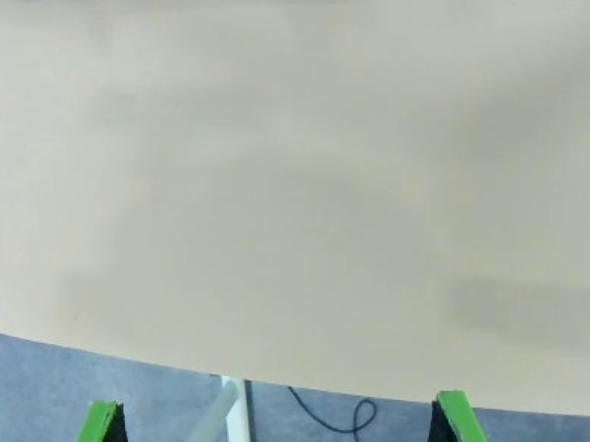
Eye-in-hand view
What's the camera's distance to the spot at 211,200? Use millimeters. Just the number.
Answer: 258
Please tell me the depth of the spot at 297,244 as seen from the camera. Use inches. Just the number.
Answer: 10.0
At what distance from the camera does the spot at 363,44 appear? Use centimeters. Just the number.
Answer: 22.3
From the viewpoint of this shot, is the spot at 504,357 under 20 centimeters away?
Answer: No
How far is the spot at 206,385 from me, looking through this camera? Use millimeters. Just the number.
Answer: 1335
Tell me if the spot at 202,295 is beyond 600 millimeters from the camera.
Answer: No
